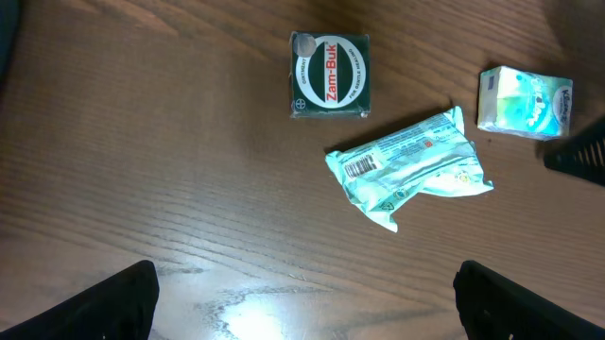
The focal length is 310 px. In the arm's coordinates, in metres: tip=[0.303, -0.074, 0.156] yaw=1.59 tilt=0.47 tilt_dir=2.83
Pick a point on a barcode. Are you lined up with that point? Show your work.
Barcode: at (362, 165)
Spot straight below the gripper: (271, 208)
Error right in the image: about 0.071 m
Error up in the image: about 0.037 m
Image right, in the arm's axes = (cos(yaw), sin(yaw)) = (cos(1.59), sin(1.59)) = (-0.019, 1.000)
Image up, in the arm's axes = (-sin(yaw), cos(yaw)) = (-1.000, -0.019)
Move = error right * image right + error up * image up = 0.071 * (-0.019, 1.000) + 0.037 * (-1.000, -0.019) = (-0.038, 0.070) m
Goal = tip + move = (0.303, -0.074) + (-0.038, 0.070) = (0.265, -0.004) m
Distance to move = sqrt((-0.038)^2 + 0.070^2) = 0.080 m
Lined up (within 0.02 m)? 0.080 >= 0.02, so no
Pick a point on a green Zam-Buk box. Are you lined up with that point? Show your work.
Green Zam-Buk box: at (331, 56)
Spot straight below the gripper: (271, 208)
Error right in the image: about 0.044 m
Error up in the image: about 0.122 m
Image right, in the arm's axes = (cos(yaw), sin(yaw)) = (cos(1.59), sin(1.59)) = (-0.019, 1.000)
Image up, in the arm's axes = (-sin(yaw), cos(yaw)) = (-1.000, -0.019)
Move = error right * image right + error up * image up = 0.044 * (-0.019, 1.000) + 0.122 * (-1.000, -0.019) = (-0.123, 0.042) m
Goal = tip + move = (0.303, -0.074) + (-0.123, 0.042) = (0.180, -0.032) m
Distance to move = sqrt((-0.123)^2 + 0.042^2) = 0.130 m
Lined up (within 0.02 m)? 0.130 >= 0.02, so no
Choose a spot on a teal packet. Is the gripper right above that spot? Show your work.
Teal packet: at (419, 161)
Spot straight below the gripper: (271, 208)
Error right in the image: about 0.113 m
Error up in the image: about 0.041 m
Image right, in the arm's axes = (cos(yaw), sin(yaw)) = (cos(1.59), sin(1.59)) = (-0.019, 1.000)
Image up, in the arm's axes = (-sin(yaw), cos(yaw)) = (-1.000, -0.019)
Move = error right * image right + error up * image up = 0.113 * (-0.019, 1.000) + 0.041 * (-1.000, -0.019) = (-0.043, 0.112) m
Goal = tip + move = (0.303, -0.074) + (-0.043, 0.112) = (0.260, 0.038) m
Distance to move = sqrt((-0.043)^2 + 0.112^2) = 0.120 m
Lined up (within 0.02 m)? 0.120 >= 0.02, so no
